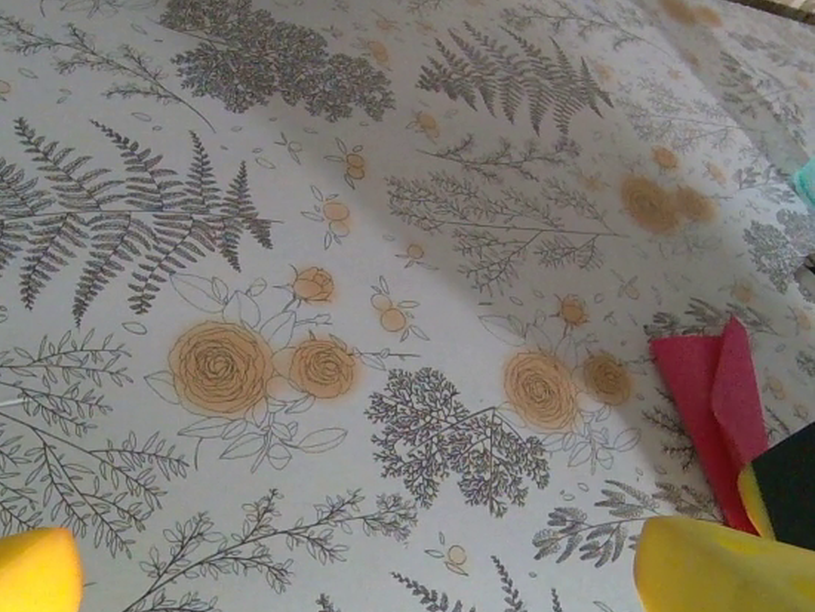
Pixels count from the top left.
Prompt: what sideways move puts the gripper in line with the paper plane @ (704, 393)?
Response: Right 18.2 cm

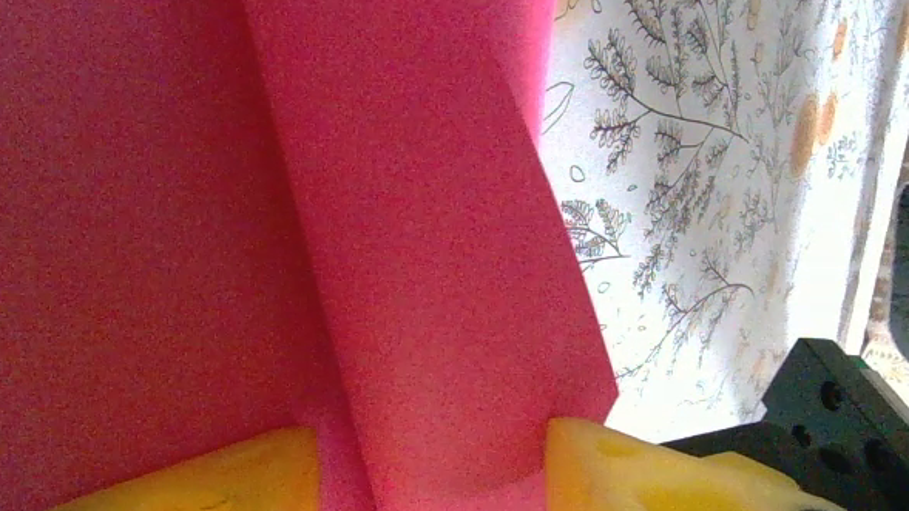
Prompt: what sideways move puts the gripper in line with the folded paper @ (232, 199)?
Response: Left 2.6 cm

